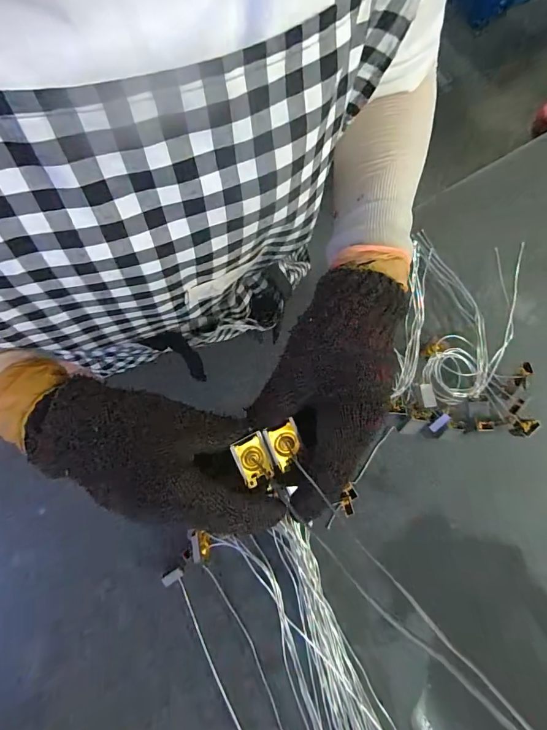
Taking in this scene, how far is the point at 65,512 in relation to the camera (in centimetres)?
54.0

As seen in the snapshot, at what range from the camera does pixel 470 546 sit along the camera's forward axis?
551mm

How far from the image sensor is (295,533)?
1.637 ft

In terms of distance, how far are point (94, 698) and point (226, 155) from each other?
0.618 metres

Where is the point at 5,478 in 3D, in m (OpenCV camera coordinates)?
(-0.358, 0.151, 0.531)

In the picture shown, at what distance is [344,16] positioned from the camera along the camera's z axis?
0.176 metres

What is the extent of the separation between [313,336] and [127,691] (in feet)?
1.692

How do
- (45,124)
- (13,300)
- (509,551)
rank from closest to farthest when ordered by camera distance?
(45,124)
(13,300)
(509,551)

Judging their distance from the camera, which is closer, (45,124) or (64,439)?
(45,124)

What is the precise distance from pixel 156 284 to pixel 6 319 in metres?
0.084

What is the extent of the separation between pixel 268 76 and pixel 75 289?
140 mm

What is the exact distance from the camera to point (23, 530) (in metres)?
0.535

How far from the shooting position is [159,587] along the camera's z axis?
20.14 inches

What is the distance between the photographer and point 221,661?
48.7cm

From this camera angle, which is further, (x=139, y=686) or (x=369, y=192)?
(x=139, y=686)

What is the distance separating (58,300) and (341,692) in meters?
0.530

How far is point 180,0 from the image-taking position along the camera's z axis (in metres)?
0.151

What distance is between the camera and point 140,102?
0.155m

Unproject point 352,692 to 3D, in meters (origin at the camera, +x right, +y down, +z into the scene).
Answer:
(0.093, 0.387, 0.470)

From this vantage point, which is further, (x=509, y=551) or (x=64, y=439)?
(x=509, y=551)

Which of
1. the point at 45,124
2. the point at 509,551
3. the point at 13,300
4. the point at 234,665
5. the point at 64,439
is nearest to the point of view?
the point at 45,124

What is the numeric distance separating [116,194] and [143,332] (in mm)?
145

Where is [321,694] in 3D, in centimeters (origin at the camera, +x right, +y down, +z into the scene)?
(5.7, 38.9, 47.0)
